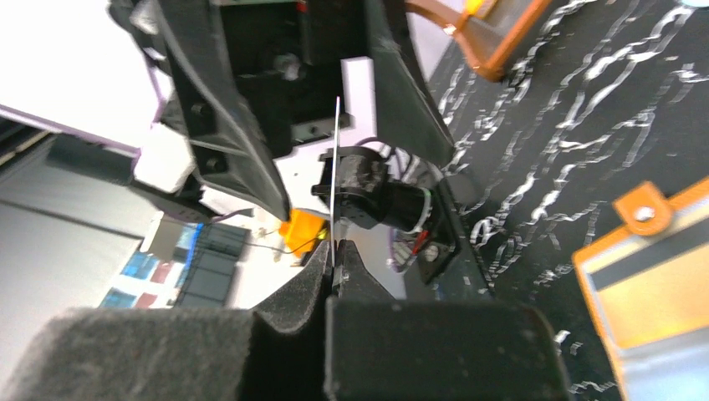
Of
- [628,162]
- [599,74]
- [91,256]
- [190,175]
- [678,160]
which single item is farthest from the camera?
[91,256]

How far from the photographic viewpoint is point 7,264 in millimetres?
2535

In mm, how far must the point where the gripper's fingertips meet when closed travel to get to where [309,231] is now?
814

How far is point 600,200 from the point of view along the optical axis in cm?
24.9

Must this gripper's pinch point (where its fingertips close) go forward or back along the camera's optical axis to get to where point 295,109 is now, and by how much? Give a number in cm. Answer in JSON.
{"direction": "forward", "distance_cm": 7.2}

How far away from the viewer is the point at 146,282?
8.431 feet

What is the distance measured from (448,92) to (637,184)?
35.7 centimetres

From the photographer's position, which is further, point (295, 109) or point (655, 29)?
point (655, 29)

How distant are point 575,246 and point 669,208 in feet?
0.234

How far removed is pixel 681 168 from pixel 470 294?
0.197m

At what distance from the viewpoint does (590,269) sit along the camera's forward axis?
23.2 cm

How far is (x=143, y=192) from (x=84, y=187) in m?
3.156

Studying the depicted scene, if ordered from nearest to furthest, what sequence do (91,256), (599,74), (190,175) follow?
(599,74) → (190,175) → (91,256)

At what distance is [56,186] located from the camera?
2.914m

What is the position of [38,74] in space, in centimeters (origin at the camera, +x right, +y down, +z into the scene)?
(-55.6, -22.7, 62.8)

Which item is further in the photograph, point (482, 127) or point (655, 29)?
point (482, 127)

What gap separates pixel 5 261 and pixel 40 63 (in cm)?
281.3

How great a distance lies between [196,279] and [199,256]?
171 millimetres

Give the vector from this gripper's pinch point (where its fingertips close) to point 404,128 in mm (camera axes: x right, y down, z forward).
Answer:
(36, -61, 59)

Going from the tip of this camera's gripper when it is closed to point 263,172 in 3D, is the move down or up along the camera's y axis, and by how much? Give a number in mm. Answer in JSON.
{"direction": "up", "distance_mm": 31}

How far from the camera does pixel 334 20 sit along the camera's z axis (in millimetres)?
208

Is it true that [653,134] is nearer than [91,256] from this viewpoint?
Yes

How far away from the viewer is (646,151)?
0.753 feet

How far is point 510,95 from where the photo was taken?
39.4 cm

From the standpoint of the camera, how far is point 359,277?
0.323 ft

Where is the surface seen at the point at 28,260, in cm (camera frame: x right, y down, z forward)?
(-236.0, 40.4, 258.5)

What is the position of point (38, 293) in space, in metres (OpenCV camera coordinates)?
(-2.205, 0.624, 2.498)
